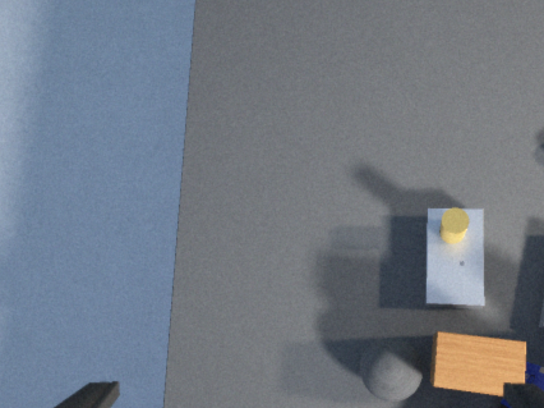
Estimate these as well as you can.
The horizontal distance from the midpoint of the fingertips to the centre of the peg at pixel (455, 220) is 137 mm.
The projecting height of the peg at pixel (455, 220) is 44 mm.
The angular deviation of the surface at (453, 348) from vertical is 90 deg.
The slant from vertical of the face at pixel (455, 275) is 90 deg.
